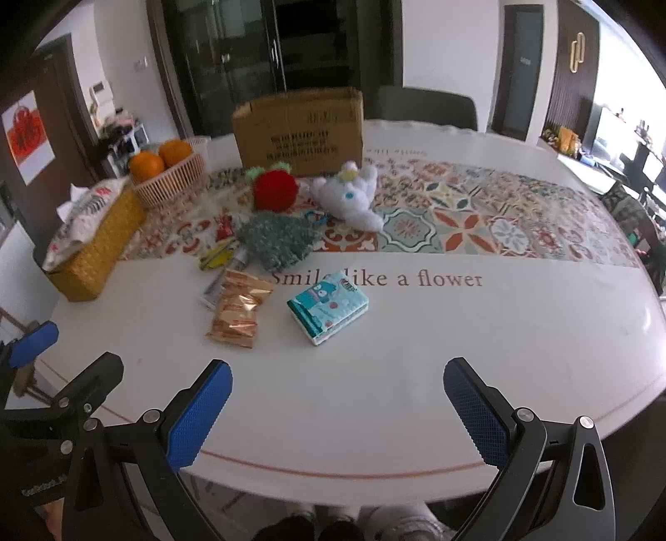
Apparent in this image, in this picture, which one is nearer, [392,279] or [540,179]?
[392,279]

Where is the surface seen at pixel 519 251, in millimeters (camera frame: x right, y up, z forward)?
(285, 55, 325)

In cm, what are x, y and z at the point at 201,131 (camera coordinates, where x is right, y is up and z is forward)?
(-102.8, 118.1, 148.7)

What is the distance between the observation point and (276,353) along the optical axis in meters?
0.262

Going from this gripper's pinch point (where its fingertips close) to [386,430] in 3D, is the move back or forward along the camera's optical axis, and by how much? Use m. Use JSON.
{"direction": "forward", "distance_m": 0.078}

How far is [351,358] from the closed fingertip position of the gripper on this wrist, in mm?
130

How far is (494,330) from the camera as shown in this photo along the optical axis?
0.256m

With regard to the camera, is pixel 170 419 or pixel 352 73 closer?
pixel 170 419

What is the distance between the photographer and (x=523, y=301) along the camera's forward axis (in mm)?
273

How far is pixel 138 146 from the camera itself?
1269 millimetres

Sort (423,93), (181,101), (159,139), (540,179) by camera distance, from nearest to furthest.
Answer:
(540,179)
(423,93)
(181,101)
(159,139)

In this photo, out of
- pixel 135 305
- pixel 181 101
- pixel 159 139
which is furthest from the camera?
pixel 159 139

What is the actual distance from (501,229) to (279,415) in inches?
16.44

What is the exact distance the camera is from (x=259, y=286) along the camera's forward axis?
27.9 centimetres

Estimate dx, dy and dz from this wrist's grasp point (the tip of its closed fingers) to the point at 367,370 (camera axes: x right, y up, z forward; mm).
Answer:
(29, -46, 116)

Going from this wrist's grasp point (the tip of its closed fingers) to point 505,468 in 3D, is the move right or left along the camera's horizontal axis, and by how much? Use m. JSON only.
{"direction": "right", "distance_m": 0.044}

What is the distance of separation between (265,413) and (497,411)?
216 mm

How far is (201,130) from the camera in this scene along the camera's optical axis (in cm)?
147.9

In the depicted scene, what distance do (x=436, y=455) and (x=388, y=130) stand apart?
750 mm

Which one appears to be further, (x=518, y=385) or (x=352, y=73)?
(x=352, y=73)

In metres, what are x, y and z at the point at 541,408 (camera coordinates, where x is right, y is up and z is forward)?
(0.226, -0.135, 0.191)

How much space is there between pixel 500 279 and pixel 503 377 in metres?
0.137

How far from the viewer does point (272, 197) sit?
378 mm

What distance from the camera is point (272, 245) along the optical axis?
0.316 metres

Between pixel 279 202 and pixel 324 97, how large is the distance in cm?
28.9

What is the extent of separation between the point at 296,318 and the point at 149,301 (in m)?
0.249

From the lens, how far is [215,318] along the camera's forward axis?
0.874 feet
